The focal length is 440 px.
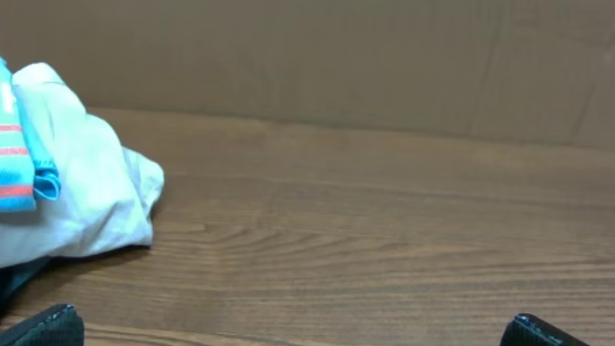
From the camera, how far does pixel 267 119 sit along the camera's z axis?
628mm

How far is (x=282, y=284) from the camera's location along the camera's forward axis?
347 mm

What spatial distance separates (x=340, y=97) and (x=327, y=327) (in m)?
0.366

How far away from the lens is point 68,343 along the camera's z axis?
3.51 inches

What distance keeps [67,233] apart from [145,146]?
9.42 inches

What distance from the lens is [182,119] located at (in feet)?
1.990

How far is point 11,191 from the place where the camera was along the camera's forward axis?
9.80 inches

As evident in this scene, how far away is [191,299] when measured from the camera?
32.5 cm

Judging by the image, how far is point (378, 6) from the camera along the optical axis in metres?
0.547

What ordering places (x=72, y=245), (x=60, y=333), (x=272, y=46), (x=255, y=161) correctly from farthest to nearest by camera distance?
(x=272, y=46) > (x=255, y=161) > (x=72, y=245) > (x=60, y=333)

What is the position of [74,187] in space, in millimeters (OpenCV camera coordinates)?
(-170, 10, 316)

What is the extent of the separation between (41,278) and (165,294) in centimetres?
9.7

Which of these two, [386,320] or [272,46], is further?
[272,46]

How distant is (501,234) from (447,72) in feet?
0.809

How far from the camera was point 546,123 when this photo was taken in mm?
614

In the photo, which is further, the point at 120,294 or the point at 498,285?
the point at 498,285

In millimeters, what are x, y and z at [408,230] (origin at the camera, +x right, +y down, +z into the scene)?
(95, 55, 423)

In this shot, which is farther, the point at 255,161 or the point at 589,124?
the point at 589,124

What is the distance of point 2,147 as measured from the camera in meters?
0.254

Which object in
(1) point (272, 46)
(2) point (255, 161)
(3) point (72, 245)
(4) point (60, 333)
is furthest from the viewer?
(1) point (272, 46)

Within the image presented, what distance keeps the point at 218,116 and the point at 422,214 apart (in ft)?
1.059

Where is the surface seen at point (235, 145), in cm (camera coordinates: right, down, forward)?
(-9.1, -3.5, 55.2)

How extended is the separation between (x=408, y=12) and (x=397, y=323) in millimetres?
386
